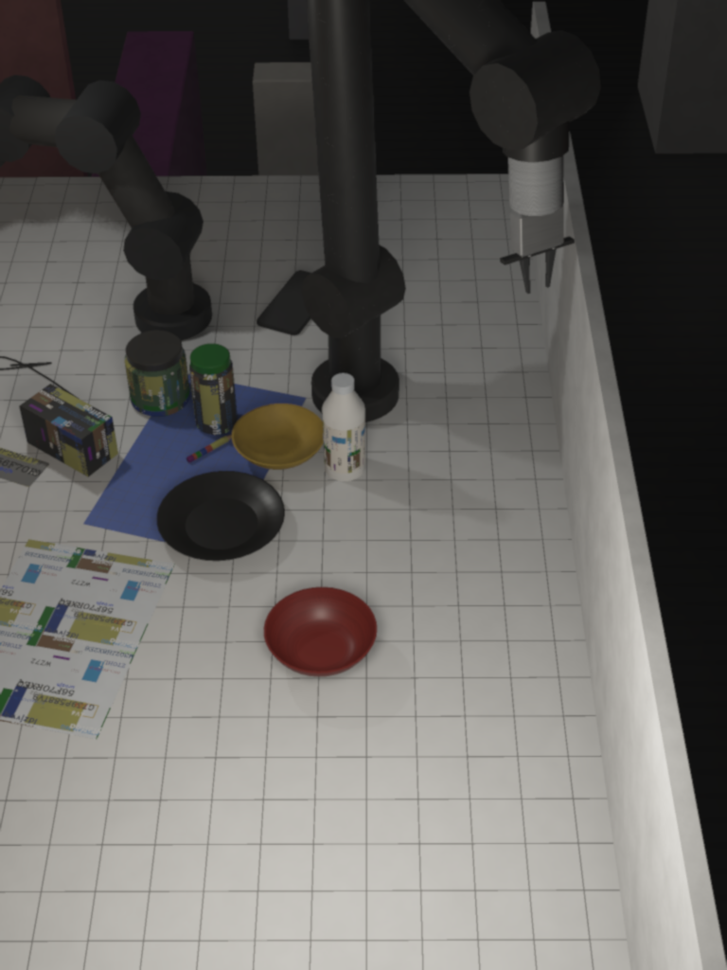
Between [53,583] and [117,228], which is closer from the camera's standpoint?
[53,583]

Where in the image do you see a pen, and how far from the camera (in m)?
(208,448), 2.159 m

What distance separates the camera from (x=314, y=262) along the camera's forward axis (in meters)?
2.506

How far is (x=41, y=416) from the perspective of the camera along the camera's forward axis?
6.948 feet

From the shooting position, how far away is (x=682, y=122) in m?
4.310

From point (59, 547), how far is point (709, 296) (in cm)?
233.5

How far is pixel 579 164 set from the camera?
4348 mm

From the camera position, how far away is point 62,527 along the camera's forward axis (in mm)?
2059

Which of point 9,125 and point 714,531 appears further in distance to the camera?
point 714,531

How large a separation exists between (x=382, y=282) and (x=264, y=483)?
1.065 feet

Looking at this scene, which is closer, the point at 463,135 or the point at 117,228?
the point at 117,228

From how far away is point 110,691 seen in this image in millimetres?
1850

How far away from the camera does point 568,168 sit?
83.20 inches

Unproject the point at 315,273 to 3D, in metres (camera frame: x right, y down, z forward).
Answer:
(-0.066, -0.293, 2.074)

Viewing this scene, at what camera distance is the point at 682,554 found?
10.538ft

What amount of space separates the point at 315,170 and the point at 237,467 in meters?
1.601

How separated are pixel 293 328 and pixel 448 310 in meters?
0.252

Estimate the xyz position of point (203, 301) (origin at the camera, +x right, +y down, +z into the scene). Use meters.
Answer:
(-0.253, -0.290, 2.372)
